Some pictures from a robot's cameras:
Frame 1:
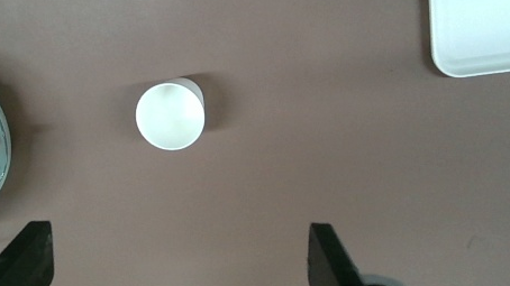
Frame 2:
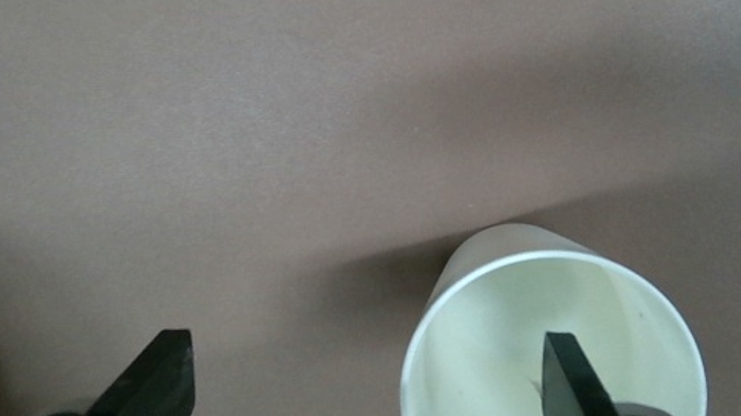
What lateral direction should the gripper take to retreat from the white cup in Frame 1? right
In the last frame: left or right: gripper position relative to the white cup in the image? left
